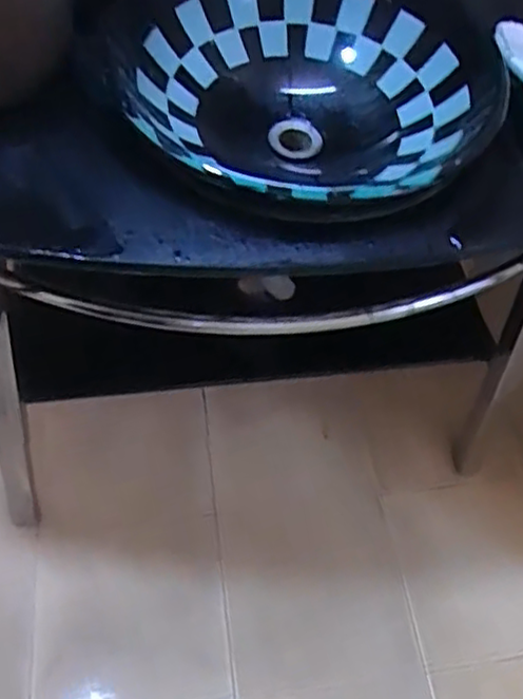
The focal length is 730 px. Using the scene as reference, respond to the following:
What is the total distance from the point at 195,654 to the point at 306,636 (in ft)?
0.58

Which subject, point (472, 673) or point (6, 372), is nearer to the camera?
point (6, 372)

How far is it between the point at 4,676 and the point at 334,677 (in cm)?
50.2

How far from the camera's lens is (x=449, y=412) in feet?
4.16

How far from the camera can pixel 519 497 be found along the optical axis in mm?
1318

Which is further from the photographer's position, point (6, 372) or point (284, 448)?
point (284, 448)

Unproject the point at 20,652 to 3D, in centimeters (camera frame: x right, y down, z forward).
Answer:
(-36.8, 46.1, 117.2)

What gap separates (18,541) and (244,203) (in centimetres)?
82.5

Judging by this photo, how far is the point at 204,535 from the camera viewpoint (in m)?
1.28

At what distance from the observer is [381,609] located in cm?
123.1

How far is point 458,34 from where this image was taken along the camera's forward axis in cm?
79.5

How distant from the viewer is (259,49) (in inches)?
34.75

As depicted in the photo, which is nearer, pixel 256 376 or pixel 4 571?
pixel 256 376

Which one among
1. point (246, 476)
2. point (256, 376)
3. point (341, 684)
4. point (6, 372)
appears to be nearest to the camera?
point (6, 372)

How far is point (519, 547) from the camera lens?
1290 millimetres

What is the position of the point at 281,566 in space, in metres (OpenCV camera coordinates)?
(0.034, 0.366, 1.273)

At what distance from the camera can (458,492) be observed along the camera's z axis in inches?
51.81

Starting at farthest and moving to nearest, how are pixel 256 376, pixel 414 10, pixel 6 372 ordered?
pixel 256 376, pixel 6 372, pixel 414 10

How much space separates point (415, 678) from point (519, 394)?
1.604ft

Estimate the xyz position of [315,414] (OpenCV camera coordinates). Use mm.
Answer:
(95, 112, 1289)

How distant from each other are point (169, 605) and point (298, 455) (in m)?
0.32

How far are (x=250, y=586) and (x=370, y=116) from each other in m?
0.82

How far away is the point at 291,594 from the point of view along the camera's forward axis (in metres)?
1.25
